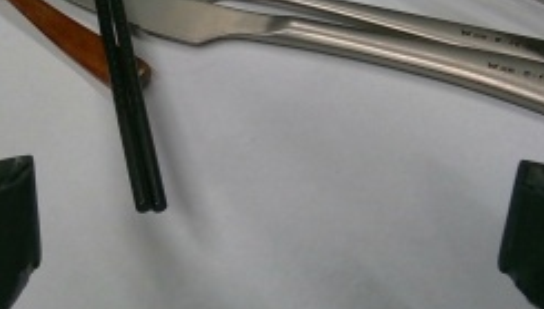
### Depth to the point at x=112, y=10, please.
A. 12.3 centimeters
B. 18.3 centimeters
B.

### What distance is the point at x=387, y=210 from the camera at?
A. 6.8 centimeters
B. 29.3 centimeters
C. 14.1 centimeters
C.

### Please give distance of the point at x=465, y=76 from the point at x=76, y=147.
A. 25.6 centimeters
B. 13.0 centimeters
B.

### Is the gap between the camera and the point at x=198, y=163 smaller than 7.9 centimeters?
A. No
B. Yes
A.

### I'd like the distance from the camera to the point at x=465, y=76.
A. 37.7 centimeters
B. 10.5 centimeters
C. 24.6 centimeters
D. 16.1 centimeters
D.

